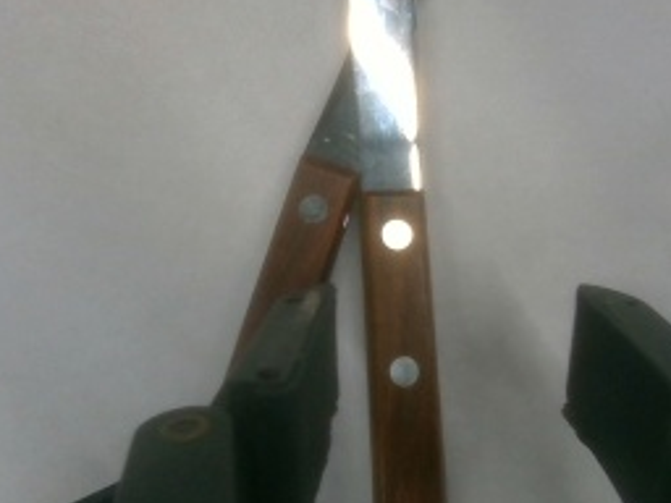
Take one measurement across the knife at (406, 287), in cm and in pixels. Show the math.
Actual size ~ 1.3 cm
Endpoints: (366, 290), (431, 286)
Apparent size = sqrt((431 - 366)**2 + (290 - 286)**2) = 65 px
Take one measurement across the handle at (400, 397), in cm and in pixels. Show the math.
Actual size ~ 1.4 cm
Endpoints: (369, 399), (437, 396)
Apparent size = sqrt((437 - 369)**2 + (399 - 396)**2) = 68 px
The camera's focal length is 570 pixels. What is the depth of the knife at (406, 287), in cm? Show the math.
Distance from the camera = focal length * actual size / apparent size = 570 * 1.3 / 65 = 11.4 cm
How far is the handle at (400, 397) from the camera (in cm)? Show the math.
Distance from the camera = focal length * actual size / apparent size = 570 * 1.4 / 68 = 11.7 cm
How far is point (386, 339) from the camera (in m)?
0.117
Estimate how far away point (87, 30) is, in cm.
12.6
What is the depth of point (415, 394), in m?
0.117
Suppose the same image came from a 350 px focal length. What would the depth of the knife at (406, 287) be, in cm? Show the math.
Distance from the camera = focal length * actual size / apparent size = 350 * 1.3 / 65 = 7.0 cm
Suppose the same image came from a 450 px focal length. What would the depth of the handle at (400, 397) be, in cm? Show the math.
Distance from the camera = focal length * actual size / apparent size = 450 * 1.4 / 68 = 9.3 cm
